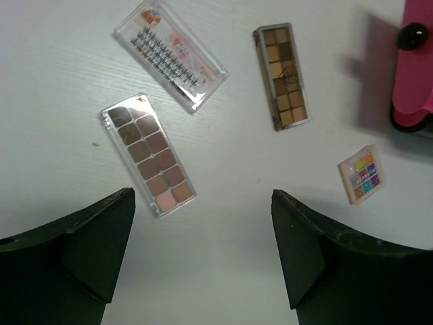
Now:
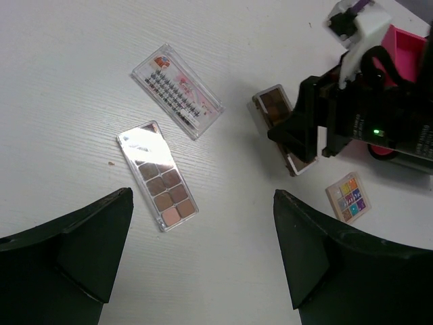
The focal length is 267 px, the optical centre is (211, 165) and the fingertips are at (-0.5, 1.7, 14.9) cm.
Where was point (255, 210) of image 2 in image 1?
[259, 190]
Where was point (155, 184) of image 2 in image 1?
[147, 166]
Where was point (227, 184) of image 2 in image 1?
[229, 163]
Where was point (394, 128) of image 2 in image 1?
out of view
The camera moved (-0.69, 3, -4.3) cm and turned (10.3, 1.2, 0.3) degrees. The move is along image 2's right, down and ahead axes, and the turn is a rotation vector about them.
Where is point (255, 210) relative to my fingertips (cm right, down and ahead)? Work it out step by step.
Match in image 1: (259, 190)
Lens distortion: small
Corrected for the turn = (259, 190) rotated by (-10.3, -1.2, -0.3) degrees = (255, 239)
Parallax in y = 239 - 210 = 29 px
Pixels from centre = 239 - 165 = 74 px
Depth = (focal length * move down - pixels from centre * move ahead) / parallax = (267 * 3 - 74 * (-4.3)) / 29 = (801 - (-318.2)) / 29 = 1119.2 / 29 = 38.6 cm
Right of the camera = (x - centre x) * depth / focal length = (255 - 211) * 38.6 / 267 = 6.4 cm
Down from the camera = (y - centre y) * depth / focal length = (210 - 165) * 38.6 / 267 = 6.5 cm
From the fingertips = (right, down, depth) - fingertips = (6.4, 6.5, 38.6) - (-0.5, 1.7, 14.9) = (6.9, 4.8, 23.7) cm
Is that point where the fingertips would close? no
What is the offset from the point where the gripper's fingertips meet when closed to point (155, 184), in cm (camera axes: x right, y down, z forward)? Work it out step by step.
Match in image 1: (147, 166)
Lens distortion: small
Corrected for the turn = (147, 166) rotated by (-10.3, -1.2, -0.3) degrees = (140, 215)
Parallax in y = 215 - 184 = 31 px
Pixels from centre = 215 - 165 = 50 px
Depth = (focal length * move down - pixels from centre * move ahead) / parallax = (267 * 3 - 50 * (-4.3)) / 31 = (801 - (-215)) / 31 = 1016 / 31 = 32.8 cm
Right of the camera = (x - centre x) * depth / focal length = (155 - 211) * 32.8 / 267 = -6.9 cm
Down from the camera = (y - centre y) * depth / focal length = (184 - 165) * 32.8 / 267 = 2.3 cm
From the fingertips = (right, down, depth) - fingertips = (-6.9, 2.3, 32.8) - (-0.5, 1.7, 14.9) = (-6.4, 0.6, 17.9) cm
Is that point where the fingertips would close? no
